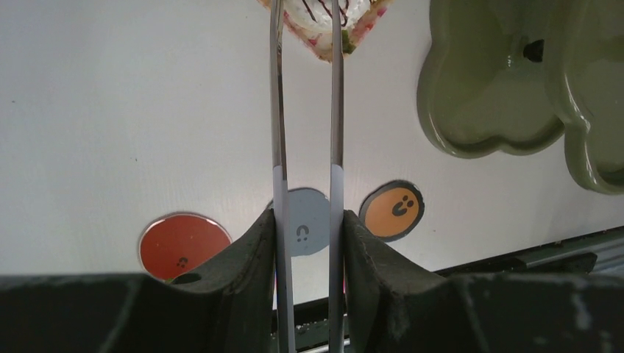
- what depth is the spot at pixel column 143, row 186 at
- 28.9 cm.
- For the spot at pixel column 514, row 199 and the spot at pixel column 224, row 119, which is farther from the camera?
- The spot at pixel column 514, row 199.
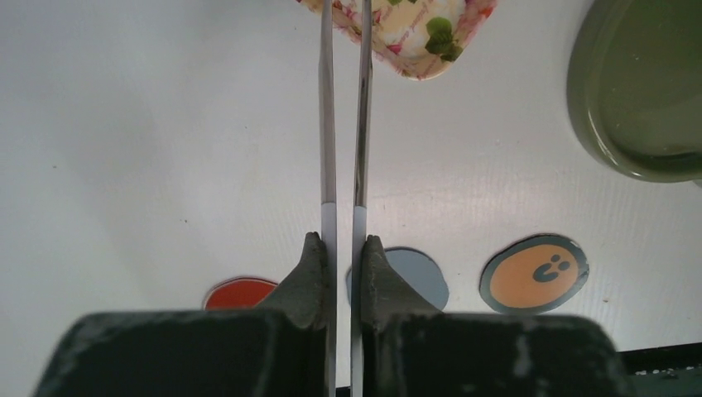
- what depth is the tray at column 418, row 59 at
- 21.8 cm.
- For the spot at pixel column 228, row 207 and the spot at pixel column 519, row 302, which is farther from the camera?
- The spot at pixel column 519, row 302.
